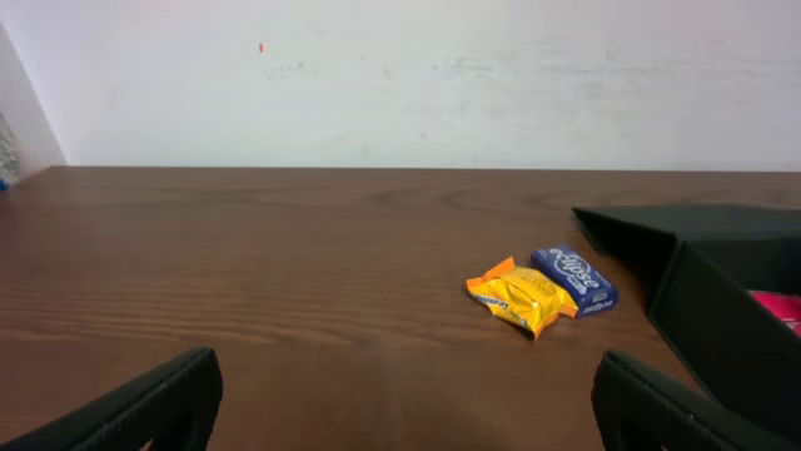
Operator: What's the sideways correction so the jaws line up with the blue wrapper seen at 560,263? No need to be exact.
Robot: Right 14 centimeters.
Operator: quick check: the yellow packet seen at 518,293 left or right of the tool tip
Robot: Right.
Operator: what is distance of the yellow packet seen at 518,293 to the camera
No need to be exact.
Robot: 33 centimeters.
Operator: The blue wrapper seen at 560,263: how far in front of the fingers, along the direction the hand points? No need to be exact.
Robot: 24 centimeters.
